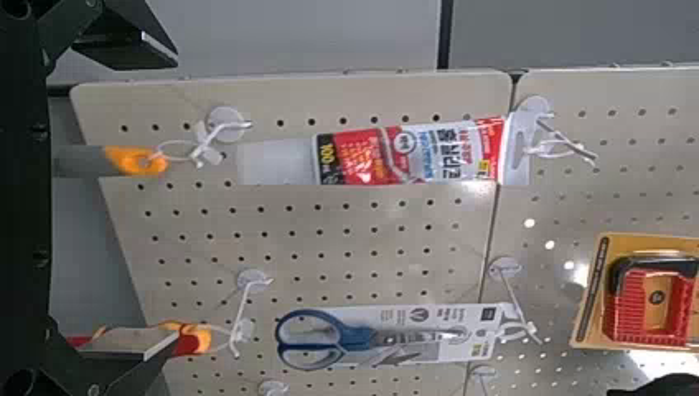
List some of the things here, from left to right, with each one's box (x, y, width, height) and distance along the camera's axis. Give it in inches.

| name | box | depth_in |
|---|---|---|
| orange gray handle tool | [54, 145, 114, 33] | 10.1 |
| orange gray handle tool | [68, 322, 145, 36] | 12.5 |
| beige pegboard | [73, 71, 438, 325] | 14.7 |
| white pegboard hook | [150, 107, 102, 61] | 12.6 |
| blue handled scissors | [275, 309, 188, 62] | 12.5 |
| white pegboard hook | [468, 365, 30, 31] | 18.8 |
| beige pegboard | [488, 68, 211, 328] | 13.6 |
| white pegboard hook | [488, 256, 54, 89] | 16.0 |
| red plastic tool | [603, 256, 96, 90] | 12.8 |

